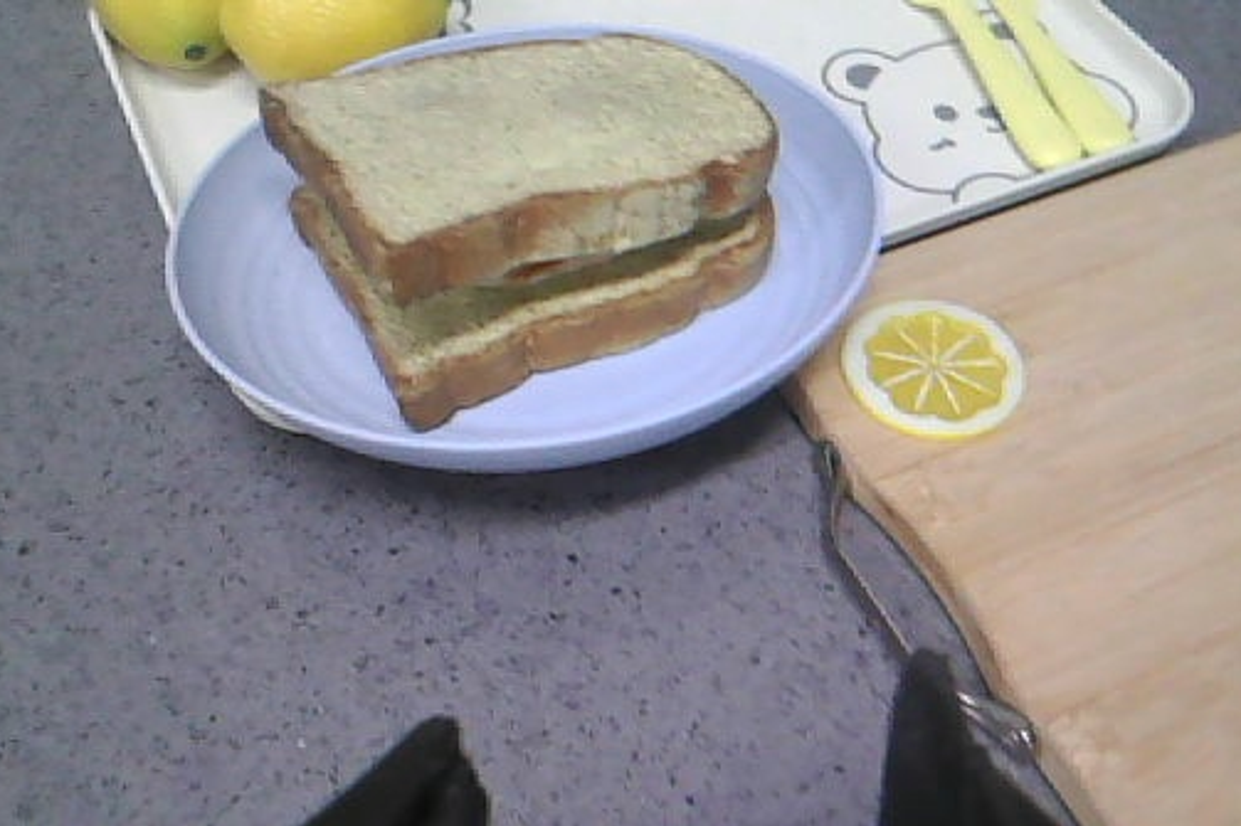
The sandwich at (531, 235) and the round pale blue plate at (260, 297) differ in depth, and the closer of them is the sandwich.
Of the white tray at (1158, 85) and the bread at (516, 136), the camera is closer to the bread.
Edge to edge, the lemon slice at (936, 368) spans 6.0 cm.
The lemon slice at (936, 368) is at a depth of 38.6 cm.
